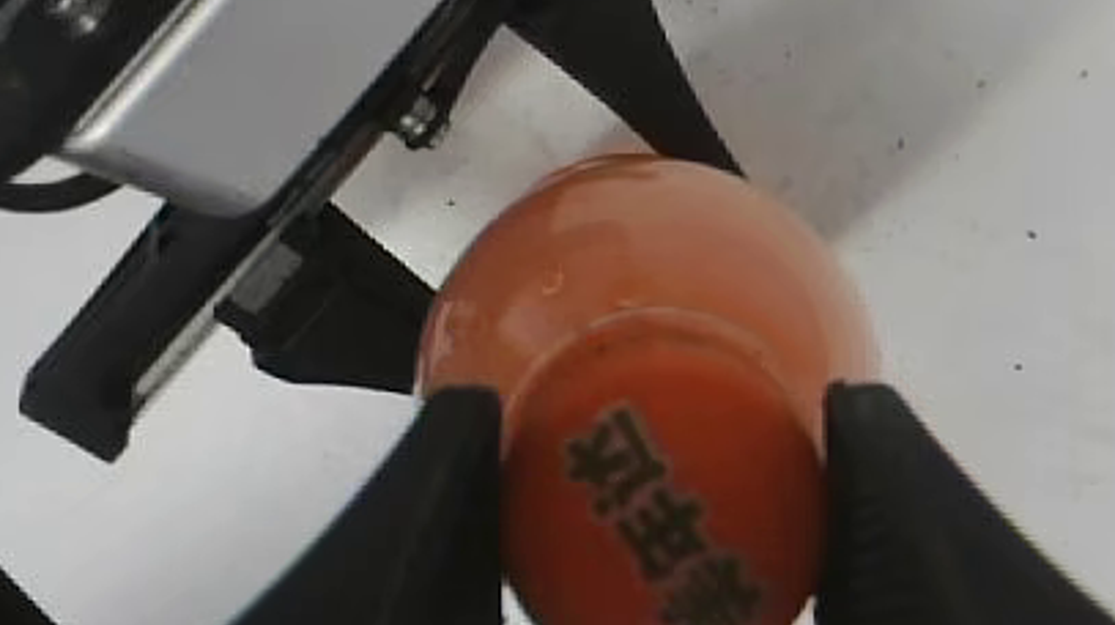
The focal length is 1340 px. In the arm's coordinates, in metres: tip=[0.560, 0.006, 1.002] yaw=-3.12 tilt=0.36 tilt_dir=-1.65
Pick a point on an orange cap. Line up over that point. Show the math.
Orange cap: pixel (669, 535)
Spot straight below the gripper: (667, 495)
Offset right in the image ~ -0.001 m
Offset up in the image ~ -0.001 m
Image right, in the arm's axes = (cos(yaw), sin(yaw)) = (cos(-3.12), sin(-3.12)) = (-1.000, -0.022)
Image up, in the arm's axes = (-sin(yaw), cos(yaw)) = (0.022, -1.000)
Move = offset right * image right + offset up * image up = -0.001 * (-1.000, -0.022) + (-0.001) * (0.022, -1.000) = (0.001, 0.001) m
New position = tip + move = (0.560, 0.006) + (0.001, 0.001) = (0.561, 0.007) m
Length of the move = sqrt(0.001**2 + 0.001**2) = 0.001 m
Lined up already (within 0.02 m)? 0.001 < 0.02, so yes
